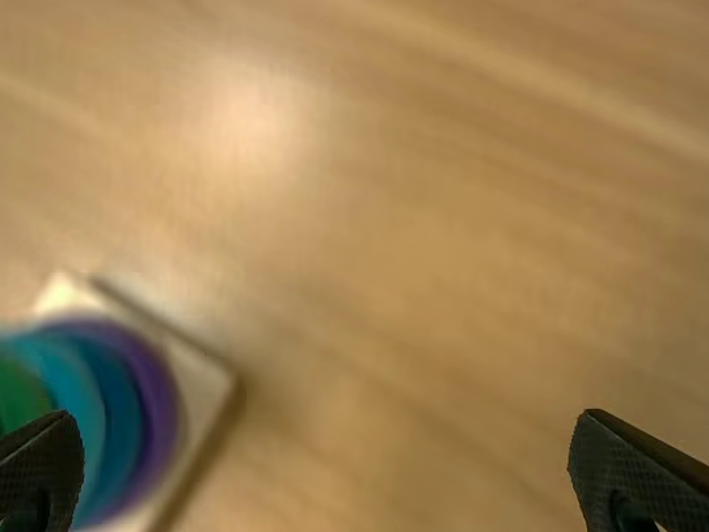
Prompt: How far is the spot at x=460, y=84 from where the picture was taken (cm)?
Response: approximately 23.4 centimetres

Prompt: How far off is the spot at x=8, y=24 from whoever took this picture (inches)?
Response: approximately 9.4 inches

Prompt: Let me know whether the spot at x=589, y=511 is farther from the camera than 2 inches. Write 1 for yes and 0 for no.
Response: 1

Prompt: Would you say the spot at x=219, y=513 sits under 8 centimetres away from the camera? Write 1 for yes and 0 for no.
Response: 0

